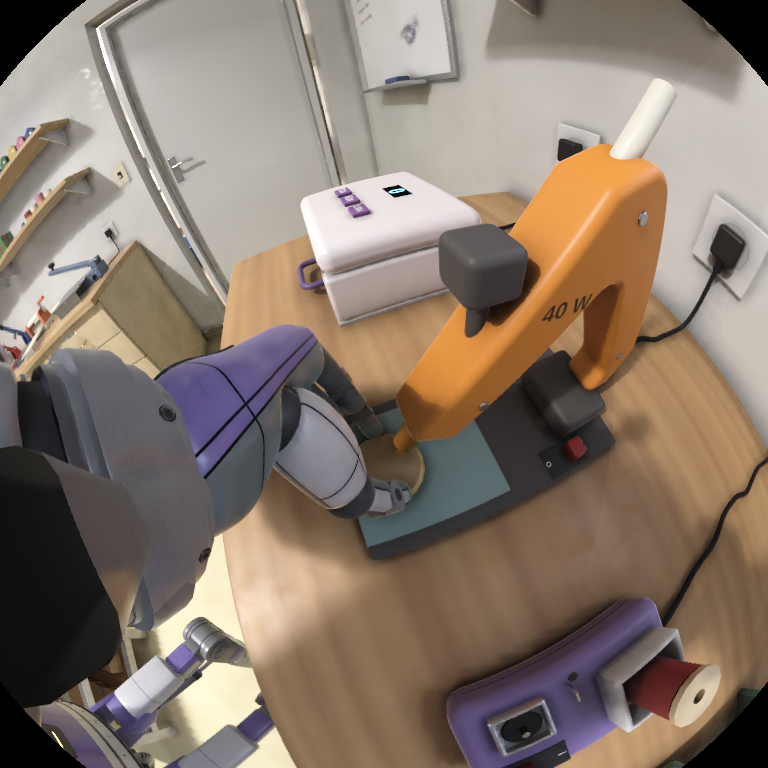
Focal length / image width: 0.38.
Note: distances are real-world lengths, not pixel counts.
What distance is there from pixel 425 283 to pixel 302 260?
212 mm

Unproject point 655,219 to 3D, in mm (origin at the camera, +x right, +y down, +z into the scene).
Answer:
(100, -61, 62)

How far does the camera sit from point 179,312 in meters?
1.34

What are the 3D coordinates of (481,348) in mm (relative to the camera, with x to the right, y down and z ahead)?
(35, -13, 100)

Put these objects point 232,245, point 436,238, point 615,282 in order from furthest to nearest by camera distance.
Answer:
point 232,245, point 436,238, point 615,282

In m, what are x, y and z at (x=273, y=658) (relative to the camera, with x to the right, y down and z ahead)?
(-0.077, 0.190, 0.129)

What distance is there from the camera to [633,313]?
0.11 m

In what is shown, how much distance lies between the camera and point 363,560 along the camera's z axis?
0.553ft

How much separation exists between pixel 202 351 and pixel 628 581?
6.283 feet

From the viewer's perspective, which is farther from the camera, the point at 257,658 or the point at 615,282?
the point at 257,658

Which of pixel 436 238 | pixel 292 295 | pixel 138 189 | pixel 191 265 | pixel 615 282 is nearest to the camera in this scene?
pixel 615 282

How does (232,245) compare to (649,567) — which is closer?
(649,567)

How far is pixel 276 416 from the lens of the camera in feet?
0.25

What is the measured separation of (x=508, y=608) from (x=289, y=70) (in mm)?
1741

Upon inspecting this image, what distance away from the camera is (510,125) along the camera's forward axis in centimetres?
35.7

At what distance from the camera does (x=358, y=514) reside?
10.8 centimetres

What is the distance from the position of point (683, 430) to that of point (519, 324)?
253 mm

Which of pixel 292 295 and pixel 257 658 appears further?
pixel 292 295

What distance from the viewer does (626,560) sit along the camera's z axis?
12.9 cm

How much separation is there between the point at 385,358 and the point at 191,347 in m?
1.58

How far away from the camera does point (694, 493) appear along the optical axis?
134mm

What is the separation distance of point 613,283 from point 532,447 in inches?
5.19

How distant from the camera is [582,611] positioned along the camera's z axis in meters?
0.12
